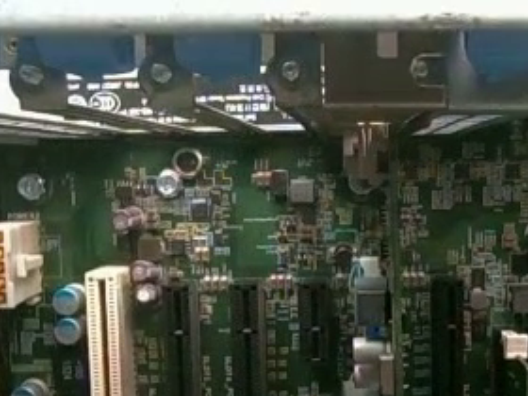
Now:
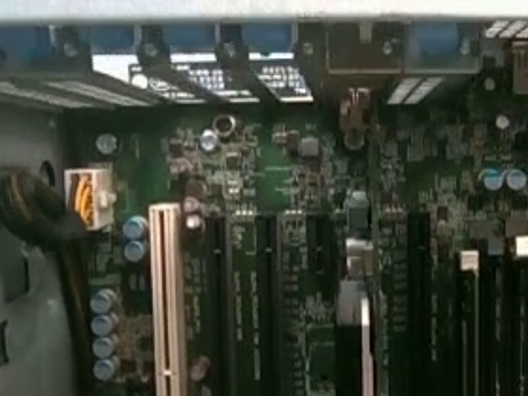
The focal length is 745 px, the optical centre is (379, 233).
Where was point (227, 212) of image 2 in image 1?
[192, 277]
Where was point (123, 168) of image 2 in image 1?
[55, 219]
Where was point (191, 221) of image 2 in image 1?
[142, 292]
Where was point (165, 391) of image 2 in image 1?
out of view
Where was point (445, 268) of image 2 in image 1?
[482, 350]
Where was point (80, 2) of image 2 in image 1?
out of view
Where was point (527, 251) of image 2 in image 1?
out of view
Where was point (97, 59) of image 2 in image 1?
out of view
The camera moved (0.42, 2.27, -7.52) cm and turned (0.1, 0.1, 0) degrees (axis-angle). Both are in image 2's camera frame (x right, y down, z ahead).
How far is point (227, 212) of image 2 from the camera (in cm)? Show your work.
Same point in image 1: (192, 277)
Lens distortion: small
Without the rotation = (192, 277) rotated by (-0.1, -0.1, 0) degrees = (191, 278)
Shift in y = 278 - 212 = 66 px
Pixels from centre = 278 - 233 = 45 px
Depth = (focal length * move down - pixels from centre * move ahead) / shift = (745 * 2.27 - 45 * (-7.52)) / 66 = (1691.15 - (-338.4)) / 66 = 2029.55 / 66 = 30.8 cm
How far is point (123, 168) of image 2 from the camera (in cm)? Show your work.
Same point in image 1: (55, 219)
Lens distortion: small
Without the rotation = (55, 219) rotated by (-0.1, -0.1, 0) degrees = (53, 220)
Shift in x = 53 - 123 = -70 px
Pixels from centre = 53 - 379 = -326 px
Depth = (focal length * move right - pixels from centre * move ahead) / shift = (745 * 0.42 - (-326) * (-7.52)) / (-70) = (312.9 - 2451.52) / (-70) = -2138.62 / (-70) = 30.6 cm
